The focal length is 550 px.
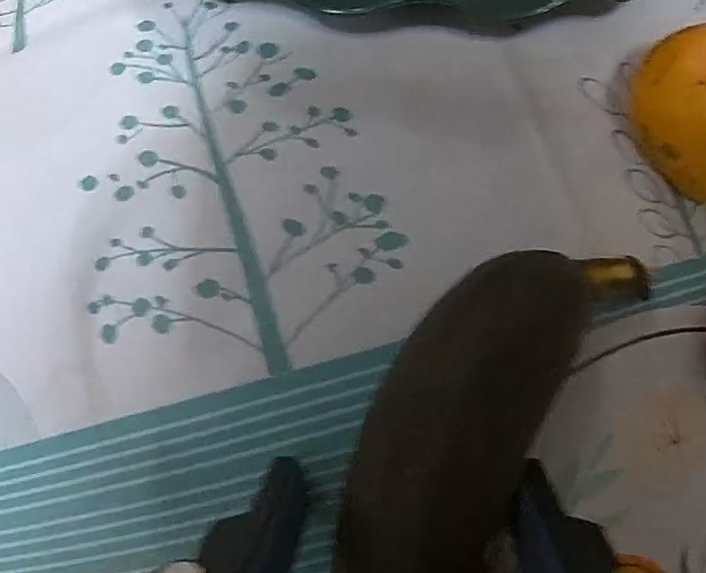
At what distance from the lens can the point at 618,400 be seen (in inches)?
5.22

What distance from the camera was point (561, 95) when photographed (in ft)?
0.510

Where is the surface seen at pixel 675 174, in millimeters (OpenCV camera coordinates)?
(91, -34, 136)

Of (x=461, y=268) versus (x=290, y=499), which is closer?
(x=290, y=499)

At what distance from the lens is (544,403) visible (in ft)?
0.361

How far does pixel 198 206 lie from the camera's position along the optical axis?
0.466 ft

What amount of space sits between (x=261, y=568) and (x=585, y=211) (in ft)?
0.409

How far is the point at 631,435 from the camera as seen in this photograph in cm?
13.0

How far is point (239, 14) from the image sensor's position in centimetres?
15.9

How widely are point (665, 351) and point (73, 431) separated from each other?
6.41 inches

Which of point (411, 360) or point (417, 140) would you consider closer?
point (411, 360)

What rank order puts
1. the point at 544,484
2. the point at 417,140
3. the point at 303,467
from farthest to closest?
the point at 417,140 > the point at 303,467 > the point at 544,484

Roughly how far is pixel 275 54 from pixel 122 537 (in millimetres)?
141

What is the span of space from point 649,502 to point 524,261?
0.077m

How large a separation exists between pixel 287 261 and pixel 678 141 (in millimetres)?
107

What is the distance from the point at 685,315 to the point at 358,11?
125 millimetres

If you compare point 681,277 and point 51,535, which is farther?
point 681,277

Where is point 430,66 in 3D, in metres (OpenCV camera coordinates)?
(0.022, -0.067, 0.156)

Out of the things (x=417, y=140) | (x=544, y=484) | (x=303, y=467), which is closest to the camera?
(x=544, y=484)

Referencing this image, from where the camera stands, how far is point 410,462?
0.329 feet

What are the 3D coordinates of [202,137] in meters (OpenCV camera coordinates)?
(-0.043, -0.042, 0.147)

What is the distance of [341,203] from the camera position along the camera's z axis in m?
0.143

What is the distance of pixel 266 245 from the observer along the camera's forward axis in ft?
0.459
